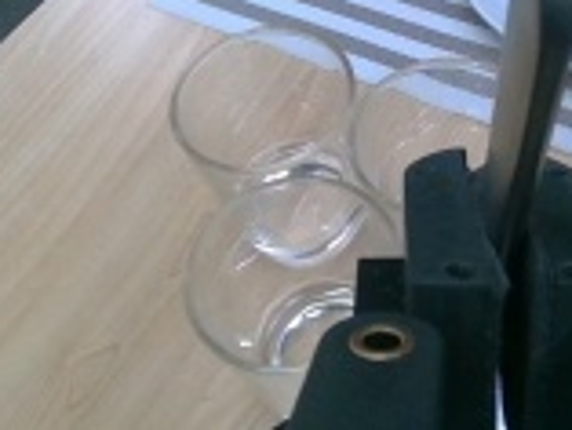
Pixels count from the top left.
Does point (326, 296) appear deeper in the image than the fork at pixel (533, 23)? Write 1 for yes and 0 for no.
1

Give me the range from the camera to point (45, 224).
0.41m.

Given point (555, 5) and point (45, 275), return the one closer to the camera.
Point (555, 5).

How far back from the lens is point (256, 373)?
0.25m.

From this vantage point, how far off is point (12, 399)?
0.36m.

Camera-to-point (544, 420) range?
0.08m.

Any idea how far the fork at pixel (533, 23) is from point (45, 224)?
0.37m.

